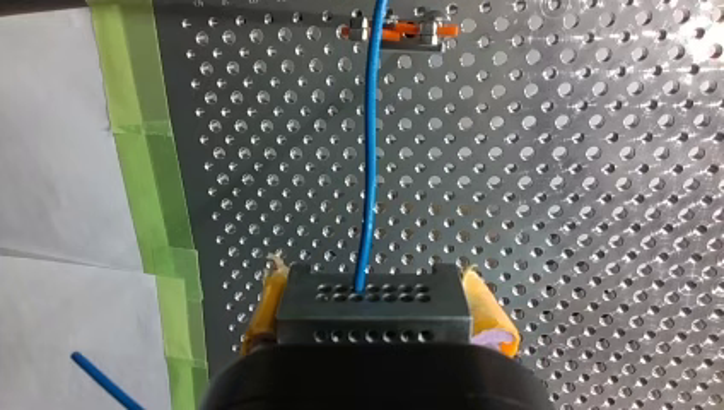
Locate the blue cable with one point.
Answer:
(371, 171)

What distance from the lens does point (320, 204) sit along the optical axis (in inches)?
14.98

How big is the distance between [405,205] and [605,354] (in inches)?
7.14

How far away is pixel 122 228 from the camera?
0.424 m

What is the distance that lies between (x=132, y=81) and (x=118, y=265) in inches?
6.22

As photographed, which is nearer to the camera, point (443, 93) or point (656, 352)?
point (443, 93)

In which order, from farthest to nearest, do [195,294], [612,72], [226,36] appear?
[195,294] → [226,36] → [612,72]

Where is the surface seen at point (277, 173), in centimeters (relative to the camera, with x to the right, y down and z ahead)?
(-6.4, -3.4, 37.9)

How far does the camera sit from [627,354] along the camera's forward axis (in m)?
0.372

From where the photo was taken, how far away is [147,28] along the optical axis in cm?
36.0

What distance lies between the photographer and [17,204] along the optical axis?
439 millimetres

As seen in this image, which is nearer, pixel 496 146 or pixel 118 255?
pixel 496 146

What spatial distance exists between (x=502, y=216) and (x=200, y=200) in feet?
0.746

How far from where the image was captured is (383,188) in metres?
0.366

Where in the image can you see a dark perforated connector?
[376, 315]

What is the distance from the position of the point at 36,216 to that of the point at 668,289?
0.496 m

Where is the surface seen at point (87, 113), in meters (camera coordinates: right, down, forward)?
(-0.210, -0.080, 0.393)

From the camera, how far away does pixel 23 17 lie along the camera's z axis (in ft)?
1.237

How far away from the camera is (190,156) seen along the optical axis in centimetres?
38.8
